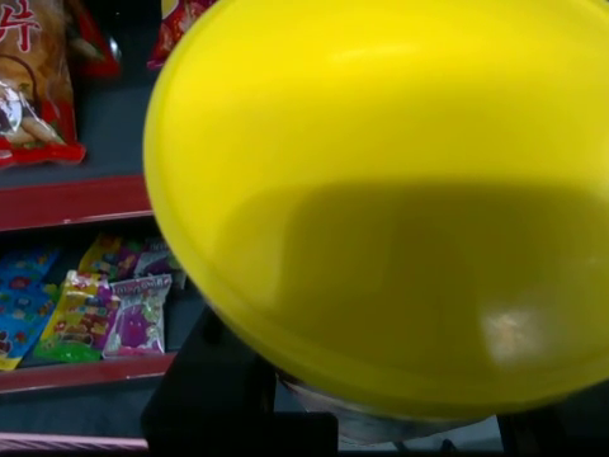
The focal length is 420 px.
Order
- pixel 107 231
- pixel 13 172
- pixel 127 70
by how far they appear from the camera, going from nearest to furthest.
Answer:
pixel 13 172 → pixel 127 70 → pixel 107 231

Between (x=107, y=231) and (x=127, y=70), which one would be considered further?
(x=107, y=231)

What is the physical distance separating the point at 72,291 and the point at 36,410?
475 millimetres

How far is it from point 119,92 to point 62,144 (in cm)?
11.2

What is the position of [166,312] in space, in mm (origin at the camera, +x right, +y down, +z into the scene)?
(-241, 151, 759)

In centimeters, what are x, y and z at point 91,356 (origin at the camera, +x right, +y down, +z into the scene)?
(-35.6, 21.6, 72.9)

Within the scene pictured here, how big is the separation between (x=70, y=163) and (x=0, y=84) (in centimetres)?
8.6

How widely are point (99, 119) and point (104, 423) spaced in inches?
33.81

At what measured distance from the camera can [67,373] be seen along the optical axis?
0.75m

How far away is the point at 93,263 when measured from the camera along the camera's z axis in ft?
2.73

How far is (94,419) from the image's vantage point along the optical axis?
103.4 cm

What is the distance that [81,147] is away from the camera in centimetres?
40.6

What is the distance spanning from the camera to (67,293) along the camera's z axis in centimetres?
79.6

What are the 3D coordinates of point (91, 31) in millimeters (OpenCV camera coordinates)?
(-243, -227, 504)

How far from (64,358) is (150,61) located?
525mm

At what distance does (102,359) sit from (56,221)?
40.5 centimetres

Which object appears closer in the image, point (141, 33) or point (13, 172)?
point (13, 172)

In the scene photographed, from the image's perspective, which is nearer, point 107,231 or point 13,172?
point 13,172

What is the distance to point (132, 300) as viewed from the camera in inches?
29.89

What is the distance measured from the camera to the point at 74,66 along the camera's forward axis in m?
0.51

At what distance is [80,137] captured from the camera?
1.421 ft

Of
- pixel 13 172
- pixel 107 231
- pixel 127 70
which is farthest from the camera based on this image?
pixel 107 231

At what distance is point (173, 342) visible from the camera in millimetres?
726
